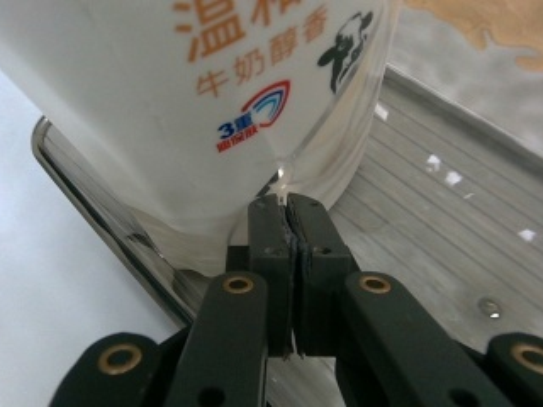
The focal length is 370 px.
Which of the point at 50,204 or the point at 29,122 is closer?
the point at 50,204

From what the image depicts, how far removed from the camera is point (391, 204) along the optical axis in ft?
0.539

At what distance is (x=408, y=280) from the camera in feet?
0.493

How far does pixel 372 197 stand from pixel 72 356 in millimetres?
144

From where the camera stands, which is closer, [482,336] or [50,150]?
[482,336]

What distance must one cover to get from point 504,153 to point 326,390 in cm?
12.9

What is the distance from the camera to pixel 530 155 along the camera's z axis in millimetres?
169

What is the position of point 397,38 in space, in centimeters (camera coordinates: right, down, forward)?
(6.1, -8.0, 18.2)

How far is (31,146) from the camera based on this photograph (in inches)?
7.58

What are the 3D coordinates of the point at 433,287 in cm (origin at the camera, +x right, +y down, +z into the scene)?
(6.4, 3.3, 14.9)

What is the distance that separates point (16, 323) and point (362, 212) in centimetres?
15.9

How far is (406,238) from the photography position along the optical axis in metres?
0.158

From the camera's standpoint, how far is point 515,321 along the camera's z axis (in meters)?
0.142

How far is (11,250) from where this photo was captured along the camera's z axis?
0.169 meters

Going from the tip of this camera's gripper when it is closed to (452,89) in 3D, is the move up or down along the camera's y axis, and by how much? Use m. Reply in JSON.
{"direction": "up", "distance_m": 0.061}

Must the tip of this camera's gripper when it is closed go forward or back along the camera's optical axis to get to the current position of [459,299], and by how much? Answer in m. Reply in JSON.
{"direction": "forward", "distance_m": 0.034}

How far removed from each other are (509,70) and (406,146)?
48 mm

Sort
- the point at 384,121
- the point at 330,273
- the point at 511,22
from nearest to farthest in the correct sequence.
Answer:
the point at 330,273
the point at 511,22
the point at 384,121

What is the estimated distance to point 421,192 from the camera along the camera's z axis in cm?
16.6

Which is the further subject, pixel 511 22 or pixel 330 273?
pixel 511 22

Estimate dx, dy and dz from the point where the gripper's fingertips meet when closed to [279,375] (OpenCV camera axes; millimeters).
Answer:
(0, 59, 27)

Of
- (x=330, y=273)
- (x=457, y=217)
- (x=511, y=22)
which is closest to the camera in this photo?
(x=330, y=273)

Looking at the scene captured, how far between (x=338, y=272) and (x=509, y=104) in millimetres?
135

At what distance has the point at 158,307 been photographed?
15.3 centimetres

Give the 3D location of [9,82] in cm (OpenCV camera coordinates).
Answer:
(-16.0, -7.4, 21.4)

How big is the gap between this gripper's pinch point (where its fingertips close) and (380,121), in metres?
0.098

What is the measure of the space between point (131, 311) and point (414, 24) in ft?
0.584
